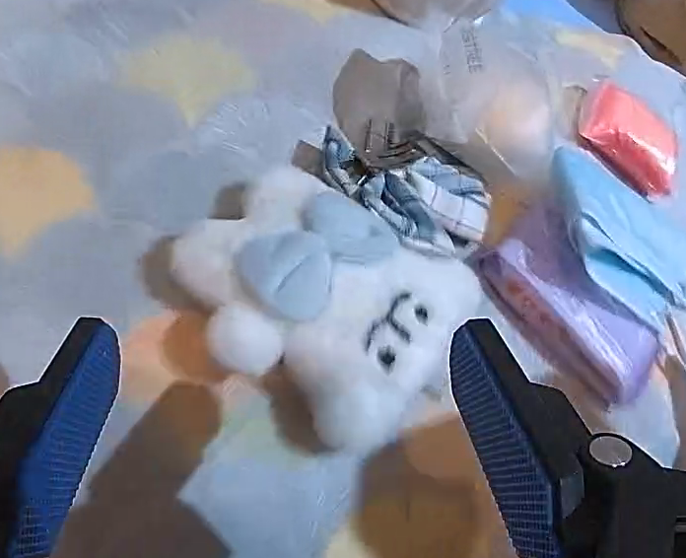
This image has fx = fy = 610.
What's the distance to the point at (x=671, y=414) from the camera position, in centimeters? I'd say 23.1 cm.
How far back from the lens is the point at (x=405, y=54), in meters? 0.286 m.
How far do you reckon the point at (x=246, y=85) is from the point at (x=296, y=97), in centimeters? Straight line: 2.2 cm.
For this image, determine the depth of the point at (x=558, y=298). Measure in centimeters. It's 21.7 cm away.
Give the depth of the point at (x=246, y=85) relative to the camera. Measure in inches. 9.7 in, roughly.
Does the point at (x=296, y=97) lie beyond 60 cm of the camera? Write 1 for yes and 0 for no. 0
